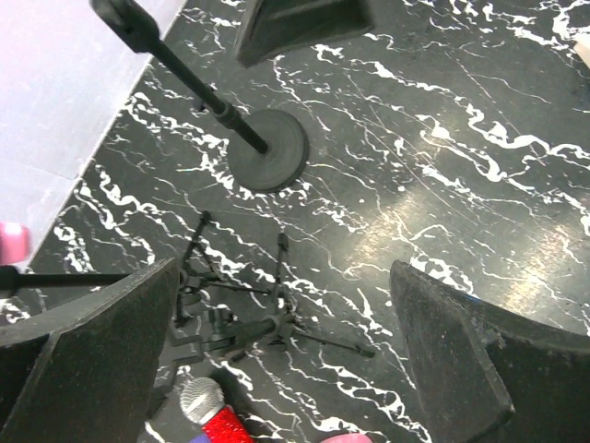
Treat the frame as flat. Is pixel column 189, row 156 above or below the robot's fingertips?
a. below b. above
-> b
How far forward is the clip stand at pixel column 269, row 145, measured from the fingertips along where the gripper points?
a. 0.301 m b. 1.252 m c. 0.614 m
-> a
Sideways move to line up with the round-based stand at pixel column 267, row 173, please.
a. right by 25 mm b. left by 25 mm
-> b
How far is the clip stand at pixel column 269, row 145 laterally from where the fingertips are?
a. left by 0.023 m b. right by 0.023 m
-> a
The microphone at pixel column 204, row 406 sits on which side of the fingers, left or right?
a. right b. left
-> b
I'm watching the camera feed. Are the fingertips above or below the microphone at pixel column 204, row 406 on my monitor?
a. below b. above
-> b
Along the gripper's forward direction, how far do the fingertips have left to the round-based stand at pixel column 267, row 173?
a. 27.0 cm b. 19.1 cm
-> a
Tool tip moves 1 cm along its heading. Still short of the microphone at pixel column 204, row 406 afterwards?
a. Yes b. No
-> a
